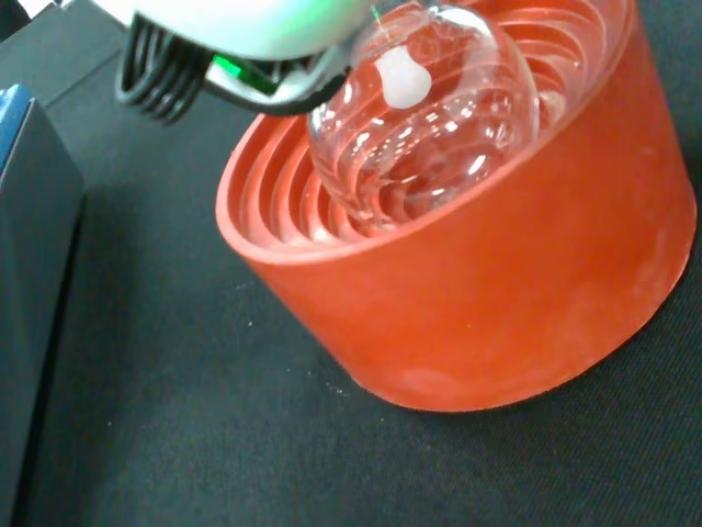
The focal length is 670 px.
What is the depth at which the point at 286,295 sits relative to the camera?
0.444 feet

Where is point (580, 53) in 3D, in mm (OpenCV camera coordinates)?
(45, -42, 134)

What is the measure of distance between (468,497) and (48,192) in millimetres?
235

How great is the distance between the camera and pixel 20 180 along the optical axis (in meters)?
0.268

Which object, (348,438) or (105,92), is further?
(105,92)

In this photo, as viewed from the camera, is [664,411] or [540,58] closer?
[664,411]

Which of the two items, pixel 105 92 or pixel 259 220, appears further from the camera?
pixel 105 92

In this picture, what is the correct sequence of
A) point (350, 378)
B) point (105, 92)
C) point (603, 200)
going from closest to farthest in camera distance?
point (603, 200)
point (350, 378)
point (105, 92)

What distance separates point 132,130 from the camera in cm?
35.6

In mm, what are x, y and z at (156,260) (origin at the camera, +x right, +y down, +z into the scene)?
(-75, -1, 255)

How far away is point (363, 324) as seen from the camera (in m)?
0.126

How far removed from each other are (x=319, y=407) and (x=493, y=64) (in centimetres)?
9.0

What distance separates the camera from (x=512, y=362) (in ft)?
0.420

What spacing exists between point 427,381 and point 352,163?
48mm

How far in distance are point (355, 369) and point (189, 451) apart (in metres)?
0.060

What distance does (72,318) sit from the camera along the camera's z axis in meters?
0.258

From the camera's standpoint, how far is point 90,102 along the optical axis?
0.422 metres

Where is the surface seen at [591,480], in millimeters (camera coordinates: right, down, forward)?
(43, 39, 122)

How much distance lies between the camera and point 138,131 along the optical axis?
350mm

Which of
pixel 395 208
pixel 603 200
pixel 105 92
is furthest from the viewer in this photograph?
pixel 105 92

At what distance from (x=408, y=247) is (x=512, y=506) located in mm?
56

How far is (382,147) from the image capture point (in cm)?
14.1

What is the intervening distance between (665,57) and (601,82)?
91 mm
